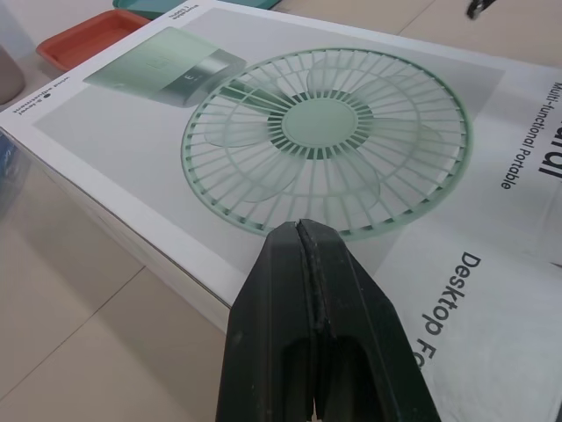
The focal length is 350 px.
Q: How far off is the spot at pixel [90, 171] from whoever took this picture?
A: I'd estimate 0.136 m.
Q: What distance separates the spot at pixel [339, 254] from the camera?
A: It's about 0.082 m away.
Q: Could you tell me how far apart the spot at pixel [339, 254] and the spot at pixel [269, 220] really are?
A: They're about 0.033 m apart.
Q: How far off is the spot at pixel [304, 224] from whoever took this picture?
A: That's 0.096 m.
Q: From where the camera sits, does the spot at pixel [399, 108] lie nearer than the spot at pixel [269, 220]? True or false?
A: False.
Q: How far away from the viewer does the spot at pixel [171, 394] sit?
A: Depth: 0.181 m.
